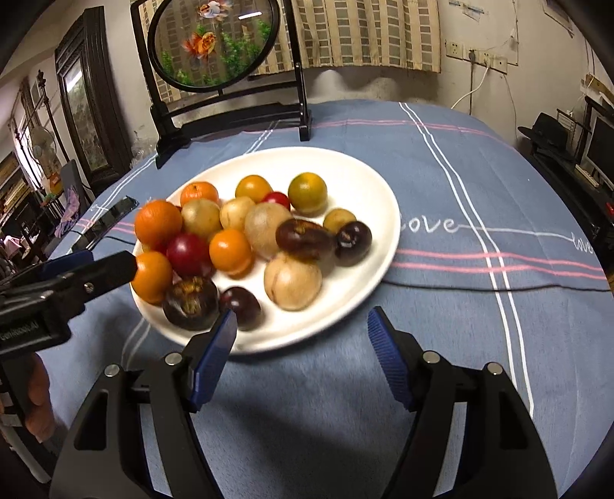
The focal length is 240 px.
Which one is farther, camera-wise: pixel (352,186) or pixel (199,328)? Pixel (352,186)
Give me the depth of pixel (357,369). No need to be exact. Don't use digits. One hundred twenty-nine millimetres
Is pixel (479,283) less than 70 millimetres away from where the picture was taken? Nope
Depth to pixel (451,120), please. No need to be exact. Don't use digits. Three hundred seventy-one millimetres
